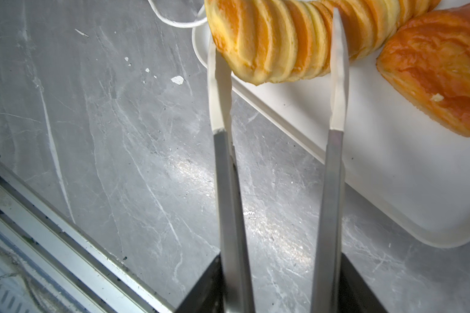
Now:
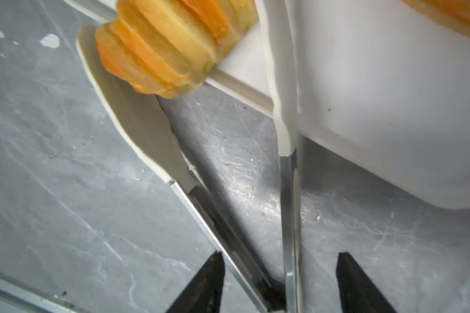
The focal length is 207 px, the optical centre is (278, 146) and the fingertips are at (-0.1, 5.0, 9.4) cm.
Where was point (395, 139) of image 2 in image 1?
[396, 187]
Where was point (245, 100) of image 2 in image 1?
[296, 139]
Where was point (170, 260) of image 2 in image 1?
[214, 248]
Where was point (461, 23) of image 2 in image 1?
[444, 122]
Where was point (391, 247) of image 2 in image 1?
[386, 271]
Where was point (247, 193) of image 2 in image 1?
[284, 206]
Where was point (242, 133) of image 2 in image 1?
[289, 162]
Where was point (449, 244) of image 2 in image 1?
[432, 279]
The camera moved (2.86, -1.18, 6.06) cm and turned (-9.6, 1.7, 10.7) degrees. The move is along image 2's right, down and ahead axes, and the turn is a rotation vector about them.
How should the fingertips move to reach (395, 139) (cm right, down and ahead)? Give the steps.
Match in image 1: (396, 187)
Lens distortion: small
With the camera's turn undone = (396, 187) rotated by (9.6, -1.7, -10.7) degrees = (389, 130)
Disparity in y = 130 - 139 = -9 px, too small to triangulate
Estimated depth ≈ 13.2 cm
Right of the camera = (x - centre x) × depth / focal length = (395 - 278) × 13.2 / 207 = 7.5 cm
Down from the camera = (y - centre y) × depth / focal length = (139 - 146) × 13.2 / 207 = -0.4 cm
Offset = (right, down, depth) - fingertips = (7.5, -0.4, 13.2) - (-0.1, 5.0, 9.4) = (7.6, -5.4, 3.8) cm
Would closing now pinch that exact spot? no
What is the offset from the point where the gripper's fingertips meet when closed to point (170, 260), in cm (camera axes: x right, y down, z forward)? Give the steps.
Match in image 1: (214, 248)
Lens distortion: small
With the camera's turn undone = (214, 248) rotated by (9.6, -1.7, -10.7) degrees = (228, 218)
Disparity in x = 228 - 170 = 58 px
Pixels from centre = 228 - 278 = -50 px
Depth = (focal length × move right - pixels from centre × move ahead) / disparity = (207 × 2.86 - (-50) × 6.06) / 58 = (592.02 - (-303)) / 58 = 895.02 / 58 = 15.4 cm
Right of the camera ≈ -8.1 cm
Down from the camera ≈ 8.1 cm
Offset = (right, down, depth) - fingertips = (-8.1, 8.1, 15.4) - (-0.1, 5.0, 9.4) = (-8.0, 3.1, 6.0) cm
Would closing now pinch that exact spot? no
